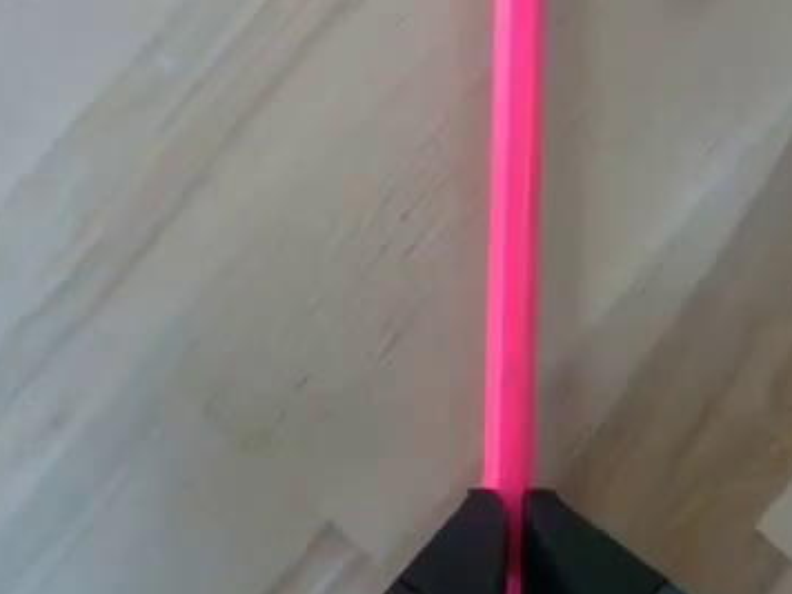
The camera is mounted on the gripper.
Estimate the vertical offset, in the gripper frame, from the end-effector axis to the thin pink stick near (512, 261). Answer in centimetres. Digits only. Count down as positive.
-4
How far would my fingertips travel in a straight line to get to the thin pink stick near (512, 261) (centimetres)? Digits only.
4
